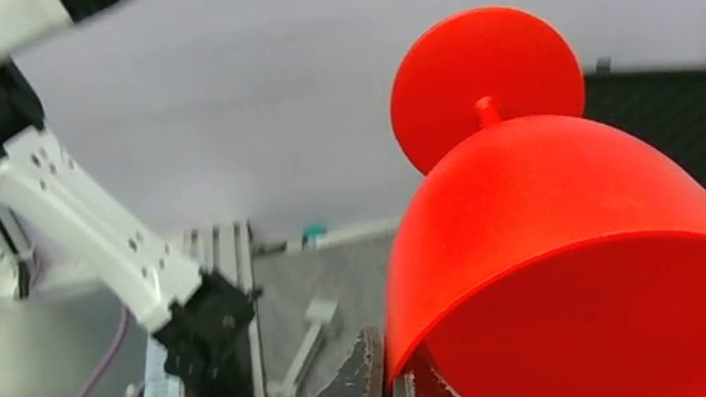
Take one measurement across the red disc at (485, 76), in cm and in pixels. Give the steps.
Physical span ~ 7.0 cm
Opposite edges: (392, 112), (568, 46)
Span in pixels = sqrt((568 - 392)**2 + (112 - 46)**2) = 188 px
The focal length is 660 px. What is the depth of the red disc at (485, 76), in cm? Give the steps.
Distance = focal length * physical span / span in pixels = 660 * 7.0 / 188 = 24.6 cm
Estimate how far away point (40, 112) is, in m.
0.555
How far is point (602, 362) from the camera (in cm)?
16.8
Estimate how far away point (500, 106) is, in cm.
24.9
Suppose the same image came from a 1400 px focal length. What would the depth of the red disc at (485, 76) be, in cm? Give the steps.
Distance = focal length * physical span / span in pixels = 1400 * 7.0 / 188 = 52.1 cm
